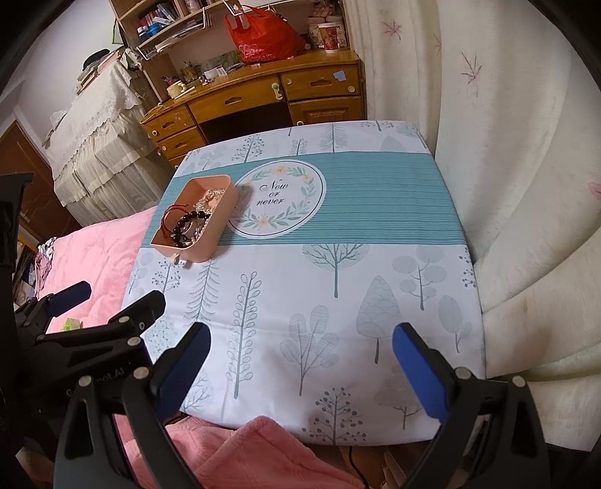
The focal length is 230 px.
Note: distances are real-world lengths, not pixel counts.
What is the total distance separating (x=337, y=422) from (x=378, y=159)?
1.501 feet

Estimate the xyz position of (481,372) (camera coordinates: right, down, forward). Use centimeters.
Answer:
(23.9, 15.1, 20.7)

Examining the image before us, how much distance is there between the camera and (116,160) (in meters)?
1.000

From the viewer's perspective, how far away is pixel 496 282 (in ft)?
0.714

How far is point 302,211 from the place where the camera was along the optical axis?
39.0cm

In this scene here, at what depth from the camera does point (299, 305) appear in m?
0.312

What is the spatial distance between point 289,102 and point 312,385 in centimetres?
107.2

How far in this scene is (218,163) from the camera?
528mm

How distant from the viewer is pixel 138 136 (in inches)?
38.91

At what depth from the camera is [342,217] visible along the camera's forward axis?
0.367 metres

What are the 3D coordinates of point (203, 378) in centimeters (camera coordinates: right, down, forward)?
(-14.7, 17.8, 28.4)

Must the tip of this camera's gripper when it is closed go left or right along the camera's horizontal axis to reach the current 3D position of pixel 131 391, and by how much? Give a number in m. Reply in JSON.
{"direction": "left", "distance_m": 0.060}

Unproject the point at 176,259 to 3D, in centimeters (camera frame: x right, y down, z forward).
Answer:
(-22.4, 0.2, 36.7)

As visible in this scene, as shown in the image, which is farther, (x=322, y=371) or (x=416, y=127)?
(x=416, y=127)

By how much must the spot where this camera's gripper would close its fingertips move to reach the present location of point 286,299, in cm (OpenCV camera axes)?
(-2.3, 2.2, 19.1)

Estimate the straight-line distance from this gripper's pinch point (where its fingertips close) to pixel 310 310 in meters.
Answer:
0.180

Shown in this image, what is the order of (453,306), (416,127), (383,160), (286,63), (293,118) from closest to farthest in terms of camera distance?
(453,306) → (383,160) → (416,127) → (286,63) → (293,118)

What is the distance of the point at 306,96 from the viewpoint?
2.772ft

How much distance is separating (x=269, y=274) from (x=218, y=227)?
137mm

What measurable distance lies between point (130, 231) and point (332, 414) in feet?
2.907

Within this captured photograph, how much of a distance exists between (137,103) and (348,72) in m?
1.218

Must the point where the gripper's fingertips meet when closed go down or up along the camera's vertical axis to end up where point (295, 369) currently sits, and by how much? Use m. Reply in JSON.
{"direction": "down", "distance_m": 0.106}

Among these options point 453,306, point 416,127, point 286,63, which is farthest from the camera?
point 286,63

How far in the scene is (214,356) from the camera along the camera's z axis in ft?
0.979

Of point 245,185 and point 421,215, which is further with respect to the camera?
point 245,185

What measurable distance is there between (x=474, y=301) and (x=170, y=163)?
159.1 centimetres
